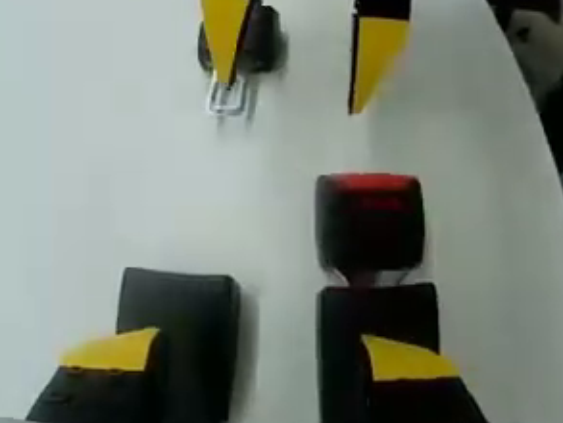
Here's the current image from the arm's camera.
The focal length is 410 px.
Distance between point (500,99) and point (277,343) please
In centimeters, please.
20.0 cm.
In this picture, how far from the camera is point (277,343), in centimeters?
18.0 cm.
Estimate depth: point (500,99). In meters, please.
0.231 m.
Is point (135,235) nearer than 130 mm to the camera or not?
No.
